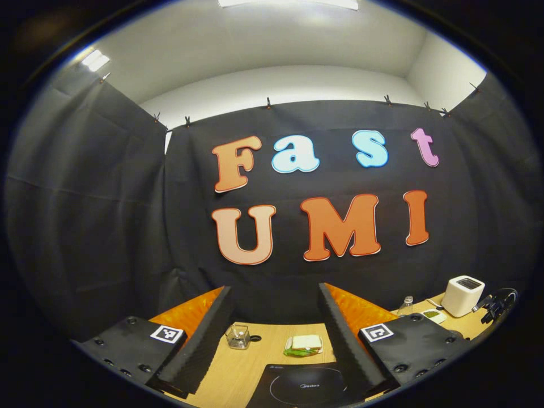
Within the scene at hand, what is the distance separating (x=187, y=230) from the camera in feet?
2.777

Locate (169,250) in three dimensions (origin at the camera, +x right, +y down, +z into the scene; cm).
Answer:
(-51.5, 26.4, 78.2)

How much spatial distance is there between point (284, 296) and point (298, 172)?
2.099 ft

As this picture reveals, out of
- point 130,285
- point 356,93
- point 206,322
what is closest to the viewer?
point 206,322

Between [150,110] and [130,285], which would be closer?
[130,285]

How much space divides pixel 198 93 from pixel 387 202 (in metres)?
2.386

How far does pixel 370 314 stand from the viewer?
8.1 centimetres

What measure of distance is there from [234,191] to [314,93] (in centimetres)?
154.3

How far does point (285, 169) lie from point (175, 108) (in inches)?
78.20

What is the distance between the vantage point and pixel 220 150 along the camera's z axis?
2.893ft

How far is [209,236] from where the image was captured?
84.3 cm

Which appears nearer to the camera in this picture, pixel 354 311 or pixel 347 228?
pixel 354 311

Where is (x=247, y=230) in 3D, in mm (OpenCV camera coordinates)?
(-110, 134, 797)

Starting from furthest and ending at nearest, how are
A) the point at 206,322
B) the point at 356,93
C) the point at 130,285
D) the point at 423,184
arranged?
the point at 356,93, the point at 423,184, the point at 130,285, the point at 206,322

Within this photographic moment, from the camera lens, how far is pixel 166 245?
2.509ft

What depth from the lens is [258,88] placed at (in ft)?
5.365

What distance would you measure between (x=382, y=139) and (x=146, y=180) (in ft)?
3.831

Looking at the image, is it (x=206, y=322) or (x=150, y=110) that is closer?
(x=206, y=322)

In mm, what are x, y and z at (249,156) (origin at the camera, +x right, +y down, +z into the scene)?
(-111, -260, 846)

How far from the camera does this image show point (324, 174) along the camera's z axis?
0.754 m

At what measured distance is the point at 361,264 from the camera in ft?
2.190

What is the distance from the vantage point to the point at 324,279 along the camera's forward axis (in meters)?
0.693

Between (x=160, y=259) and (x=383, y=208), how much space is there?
3.383 feet
